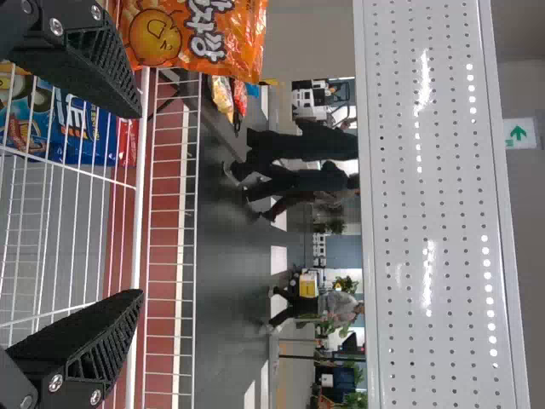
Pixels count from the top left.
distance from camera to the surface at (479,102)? 46.4 centimetres.
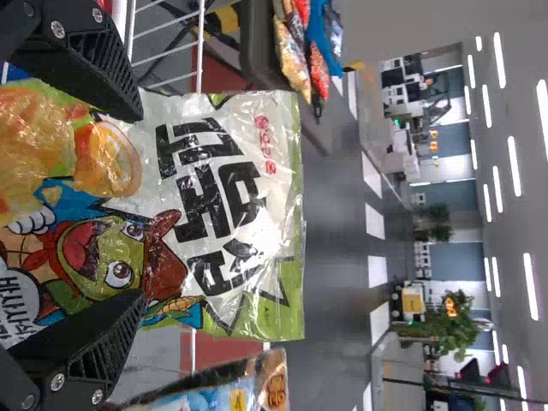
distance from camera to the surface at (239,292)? 19.6 centimetres.
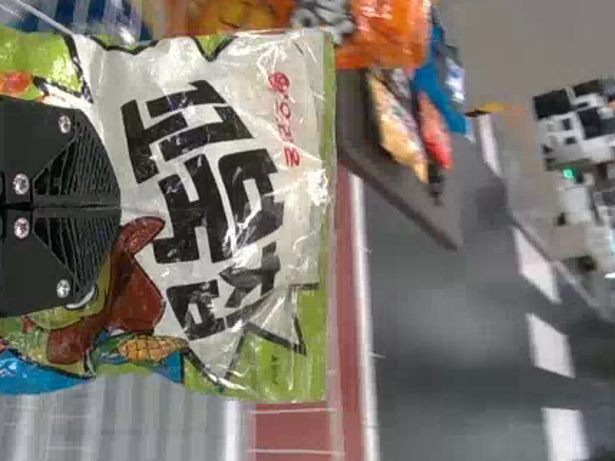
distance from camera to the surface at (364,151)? 122.3 centimetres.
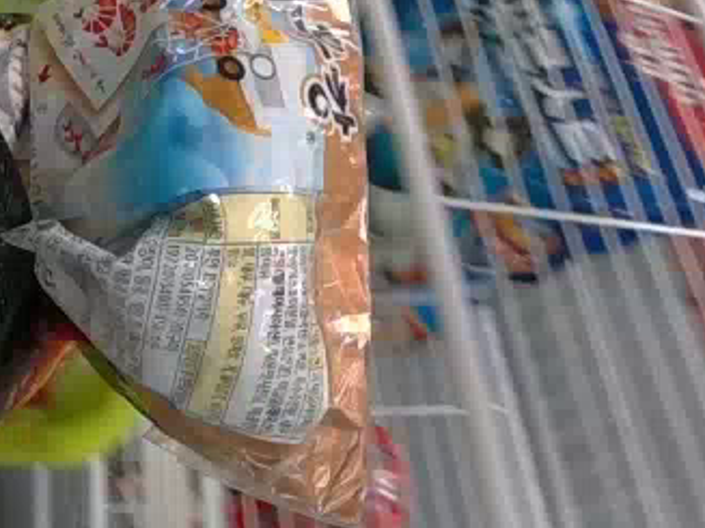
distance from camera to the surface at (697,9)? 53.2 centimetres.
